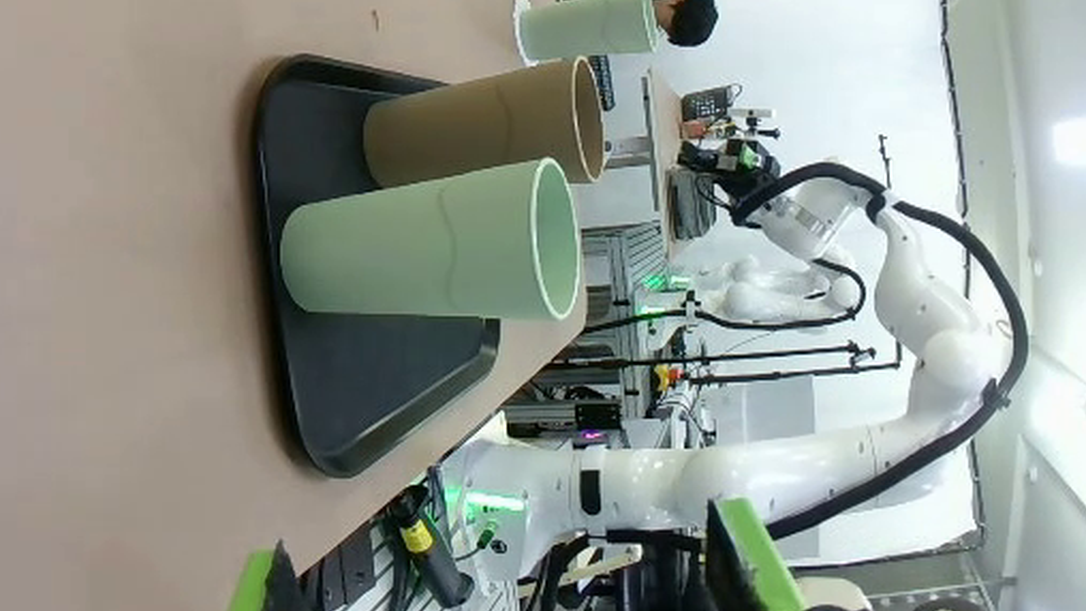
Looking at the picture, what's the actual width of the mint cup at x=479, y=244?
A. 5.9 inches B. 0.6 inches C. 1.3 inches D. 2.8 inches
D
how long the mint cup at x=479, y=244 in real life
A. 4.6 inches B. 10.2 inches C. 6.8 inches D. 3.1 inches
C
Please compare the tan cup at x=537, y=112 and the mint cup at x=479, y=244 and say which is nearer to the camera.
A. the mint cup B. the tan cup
A
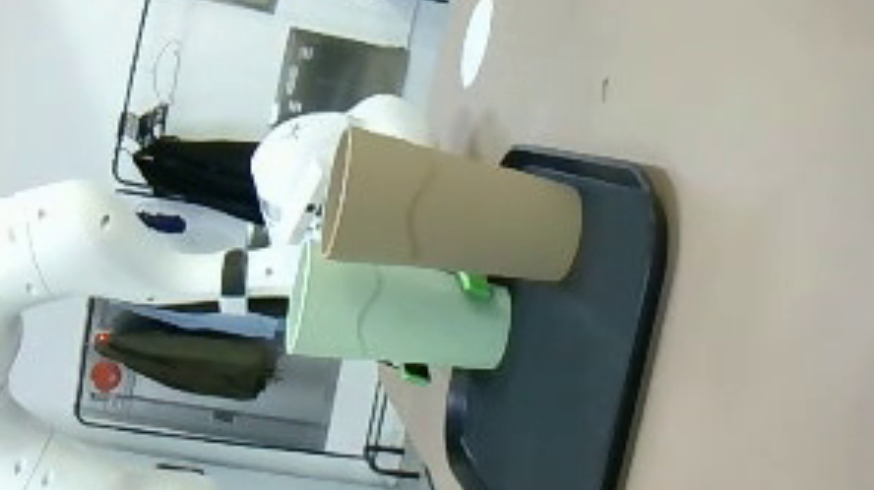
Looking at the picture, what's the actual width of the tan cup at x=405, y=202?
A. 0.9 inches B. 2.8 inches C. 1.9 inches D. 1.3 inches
B
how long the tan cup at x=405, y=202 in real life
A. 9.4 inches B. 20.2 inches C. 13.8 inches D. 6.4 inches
D
